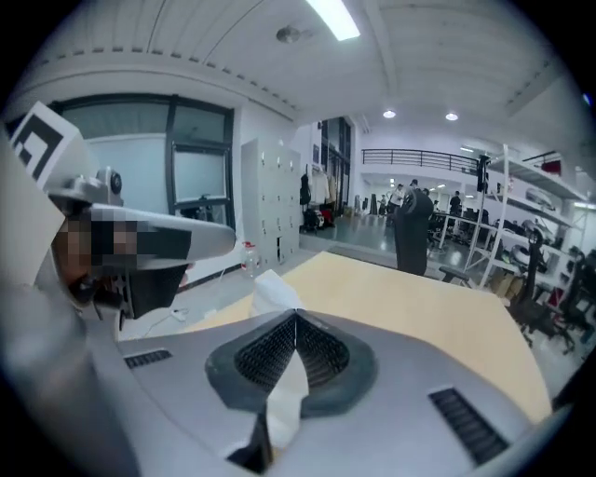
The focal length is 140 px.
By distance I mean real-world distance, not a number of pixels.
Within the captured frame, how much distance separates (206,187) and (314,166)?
86.20 inches

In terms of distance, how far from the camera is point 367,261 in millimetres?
1908

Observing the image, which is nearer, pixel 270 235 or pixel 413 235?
pixel 413 235

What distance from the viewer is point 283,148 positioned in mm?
1771

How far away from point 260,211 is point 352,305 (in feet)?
5.145

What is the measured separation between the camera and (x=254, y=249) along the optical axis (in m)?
1.767

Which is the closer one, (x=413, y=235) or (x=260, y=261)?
(x=413, y=235)

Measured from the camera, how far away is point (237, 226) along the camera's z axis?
212.7 cm

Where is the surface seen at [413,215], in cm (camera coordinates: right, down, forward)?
(65.5, -14.5, 66.5)

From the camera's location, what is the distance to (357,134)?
4339mm

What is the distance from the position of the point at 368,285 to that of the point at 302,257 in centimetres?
206.3

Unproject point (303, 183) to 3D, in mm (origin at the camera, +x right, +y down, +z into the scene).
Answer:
(103, -1128, 2665)

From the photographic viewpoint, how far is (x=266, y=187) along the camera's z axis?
67.34 inches

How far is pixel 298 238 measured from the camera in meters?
2.469

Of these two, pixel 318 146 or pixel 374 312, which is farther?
pixel 318 146

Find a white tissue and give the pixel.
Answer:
[271,285]

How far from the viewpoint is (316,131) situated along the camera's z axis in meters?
2.924

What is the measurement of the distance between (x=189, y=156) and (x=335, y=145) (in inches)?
176.51
